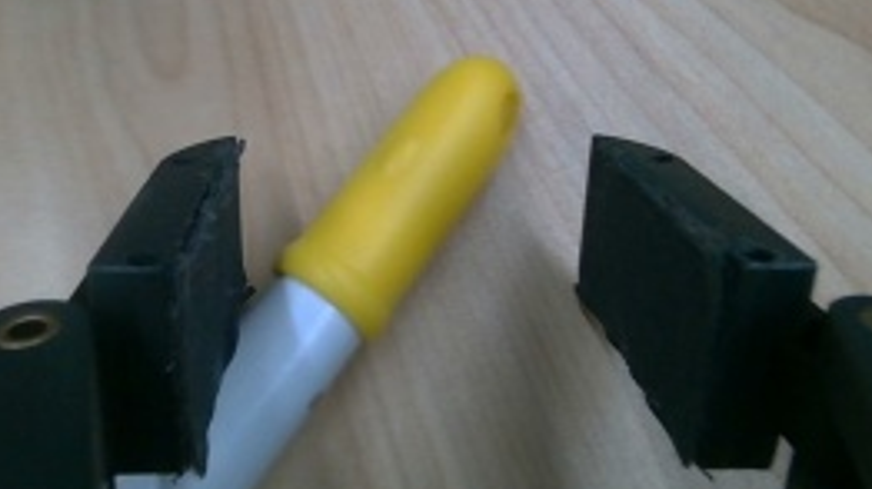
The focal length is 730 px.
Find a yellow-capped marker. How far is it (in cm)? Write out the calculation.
Pixel: (361, 254)
Opposite edges: (374, 153), (458, 220)
Apparent size = √((458 − 374)² + (220 − 153)²) = 107 px
Real size ≈ 1.5 cm
Distance = focal length × real size / apparent size = 730 × 1.5 / 107 = 10.2 cm
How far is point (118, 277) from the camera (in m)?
0.062
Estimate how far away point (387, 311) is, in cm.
9.6
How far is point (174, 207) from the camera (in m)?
0.073
